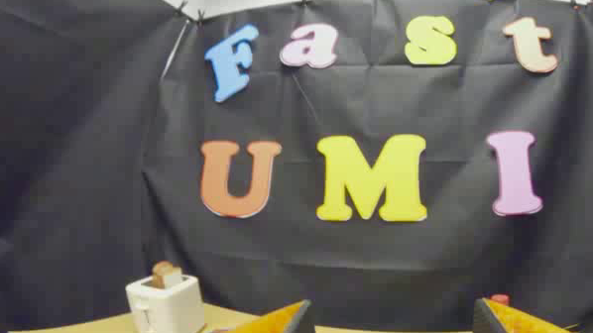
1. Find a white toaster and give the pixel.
(165, 307)
